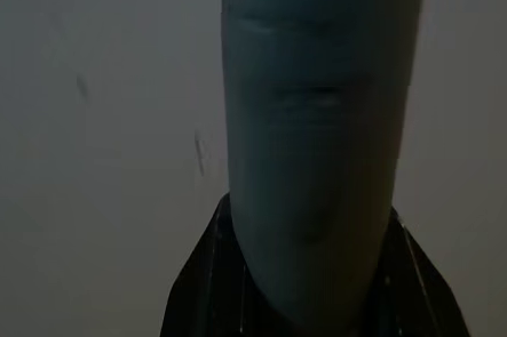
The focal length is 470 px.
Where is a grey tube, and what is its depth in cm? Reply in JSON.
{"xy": [319, 135], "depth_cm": 5.8}
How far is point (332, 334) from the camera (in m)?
0.072
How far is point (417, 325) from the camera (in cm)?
6.5
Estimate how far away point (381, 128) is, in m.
0.060
